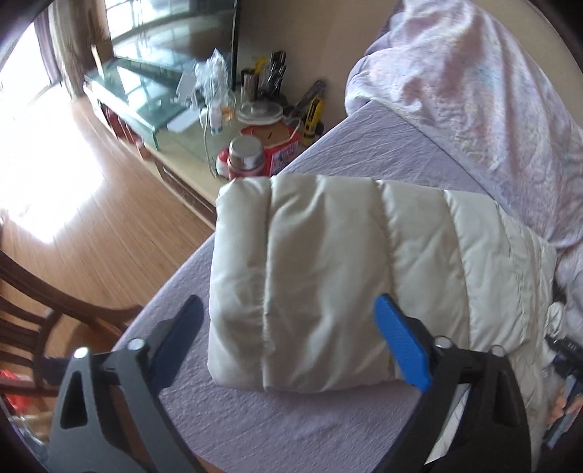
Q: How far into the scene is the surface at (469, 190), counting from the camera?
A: 251 millimeters.
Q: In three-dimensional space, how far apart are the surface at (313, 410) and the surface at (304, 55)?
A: 725 millimeters.
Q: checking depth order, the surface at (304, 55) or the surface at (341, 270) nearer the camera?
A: The surface at (341, 270).
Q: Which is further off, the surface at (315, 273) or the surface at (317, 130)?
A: The surface at (317, 130).
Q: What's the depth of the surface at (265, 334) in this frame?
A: 118 millimeters.
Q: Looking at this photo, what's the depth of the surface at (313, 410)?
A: 126 millimeters.
